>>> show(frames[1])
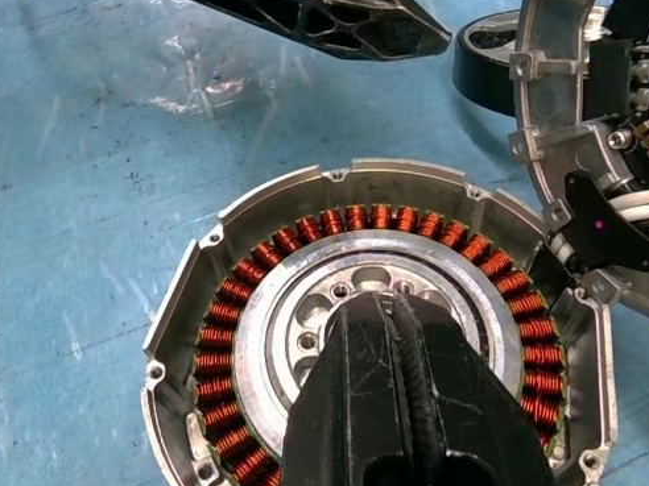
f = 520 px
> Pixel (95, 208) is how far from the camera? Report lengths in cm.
Looking through the camera, pixel (95, 208) is about 18.2 centimetres away.
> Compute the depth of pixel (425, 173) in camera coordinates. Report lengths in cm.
The range from the camera to pixel (425, 173) is 13.3 centimetres.
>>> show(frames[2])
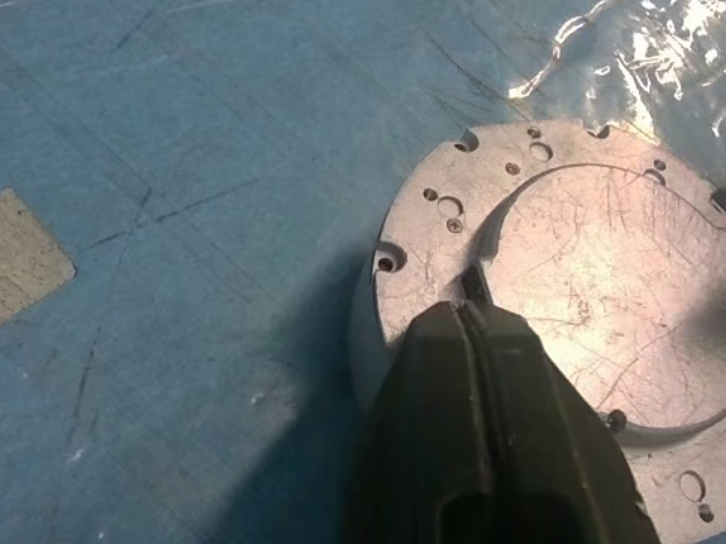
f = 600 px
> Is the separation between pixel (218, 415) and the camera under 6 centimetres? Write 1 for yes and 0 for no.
0
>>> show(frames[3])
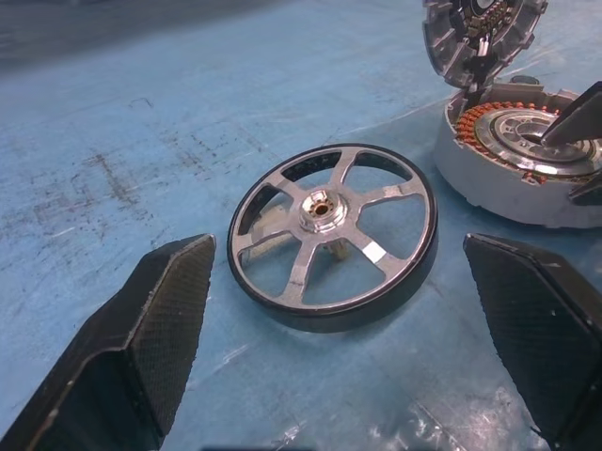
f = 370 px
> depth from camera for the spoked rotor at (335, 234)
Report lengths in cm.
The camera is separated from the spoked rotor at (335, 234) by 13.5 centimetres.
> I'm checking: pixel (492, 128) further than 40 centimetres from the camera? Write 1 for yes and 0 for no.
0
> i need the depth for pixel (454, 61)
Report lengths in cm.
Seen from the camera, pixel (454, 61) lies at a depth of 17.6 centimetres.
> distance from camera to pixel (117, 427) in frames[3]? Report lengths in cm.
Measured from the camera, pixel (117, 427) in frames[3] is 6.1 centimetres away.
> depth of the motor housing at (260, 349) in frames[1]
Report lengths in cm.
The distance from the camera to the motor housing at (260, 349) in frames[1] comes out to 11.2 centimetres.
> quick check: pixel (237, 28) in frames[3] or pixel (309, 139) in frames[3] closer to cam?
Pixel (237, 28) in frames[3] and pixel (309, 139) in frames[3] differ in depth, and the closer of them is pixel (309, 139) in frames[3].
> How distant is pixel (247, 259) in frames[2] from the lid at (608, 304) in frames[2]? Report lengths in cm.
The direct distance between the lid at (608, 304) in frames[2] and pixel (247, 259) in frames[2] works out to 7.9 centimetres.
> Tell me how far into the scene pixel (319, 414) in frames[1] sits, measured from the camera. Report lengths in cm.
Pixel (319, 414) in frames[1] is at a depth of 6.6 centimetres.
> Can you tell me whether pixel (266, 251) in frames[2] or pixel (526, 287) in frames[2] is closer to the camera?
Comparing pixel (266, 251) in frames[2] and pixel (526, 287) in frames[2], the smaller distance from the camera belongs to pixel (526, 287) in frames[2].
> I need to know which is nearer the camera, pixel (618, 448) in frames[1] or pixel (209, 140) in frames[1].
In the comparison between pixel (618, 448) in frames[1] and pixel (209, 140) in frames[1], the closer to the camera is pixel (618, 448) in frames[1].
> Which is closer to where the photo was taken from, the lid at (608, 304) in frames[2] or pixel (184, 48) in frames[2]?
Looking at the lid at (608, 304) in frames[2] and pixel (184, 48) in frames[2], the camera sits closer to the lid at (608, 304) in frames[2].
